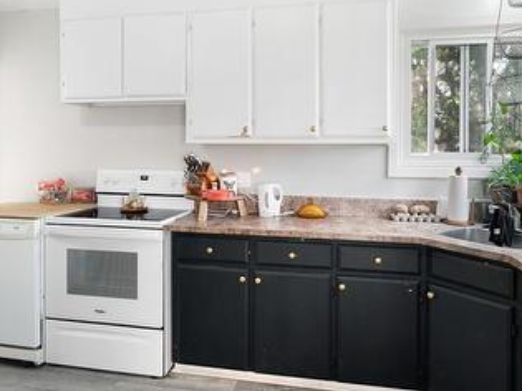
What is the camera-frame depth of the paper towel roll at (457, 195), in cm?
258.4
